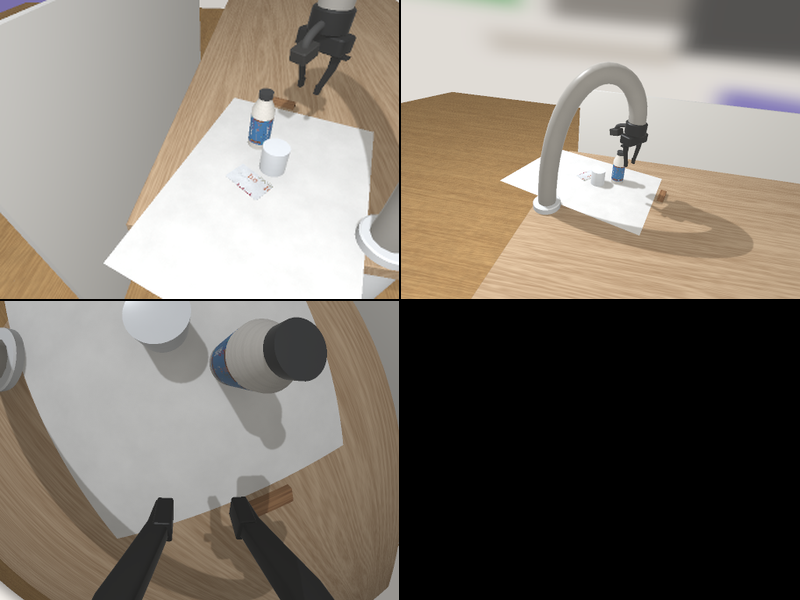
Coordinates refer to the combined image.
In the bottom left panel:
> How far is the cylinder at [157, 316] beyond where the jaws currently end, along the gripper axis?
about 7 cm
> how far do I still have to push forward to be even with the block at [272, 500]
about 12 cm
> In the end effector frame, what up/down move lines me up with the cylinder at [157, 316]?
up: 11 cm
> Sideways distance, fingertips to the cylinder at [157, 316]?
left: 3 cm
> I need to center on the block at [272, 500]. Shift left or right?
right
